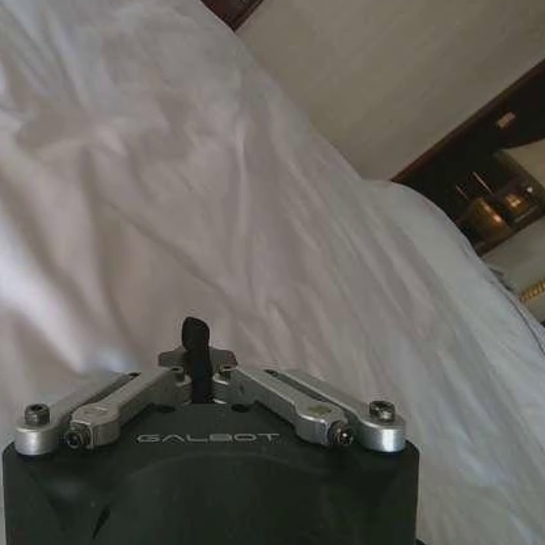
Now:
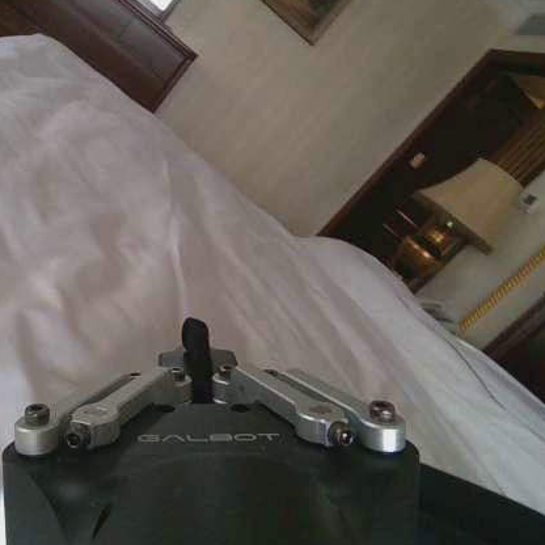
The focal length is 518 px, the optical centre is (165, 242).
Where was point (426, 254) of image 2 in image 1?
[497, 218]
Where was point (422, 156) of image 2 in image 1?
[512, 116]
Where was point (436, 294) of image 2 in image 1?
[501, 260]
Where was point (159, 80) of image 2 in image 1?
[240, 0]
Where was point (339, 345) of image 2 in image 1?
[393, 274]
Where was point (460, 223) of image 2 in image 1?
[543, 189]
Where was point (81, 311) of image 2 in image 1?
[143, 164]
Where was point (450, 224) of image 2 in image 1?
[530, 190]
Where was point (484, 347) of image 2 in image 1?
[543, 320]
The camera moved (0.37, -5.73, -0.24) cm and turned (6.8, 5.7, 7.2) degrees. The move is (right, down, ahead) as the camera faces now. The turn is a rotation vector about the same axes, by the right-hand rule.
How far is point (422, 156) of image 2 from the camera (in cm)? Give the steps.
In image 1: (512, 116)
Lens distortion: small
Without the rotation = (512, 116) rotated by (-6.8, -5.7, -7.2) degrees = (422, 149)
Shift in y = 149 − 156 = -7 px, too small to triangulate
Estimated depth ≈ 353.5 cm
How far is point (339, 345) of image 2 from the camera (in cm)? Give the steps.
In image 1: (393, 274)
Lens distortion: small
Without the rotation = (393, 274) rotated by (-6.8, -5.7, -7.2) degrees = (342, 309)
Shift in y = 309 − 345 = -36 px
Pixels from centre = 309 − 242 = 67 px
Depth = (focal length × move down − pixels from centre × move ahead) ÷ shift = (518 × (-5.73) − 67 × (-0.24)) ÷ (-36) = (-2968.14 − (-16.08)) ÷ (-36) = -2952.06 ÷ (-36) = 82.0 cm
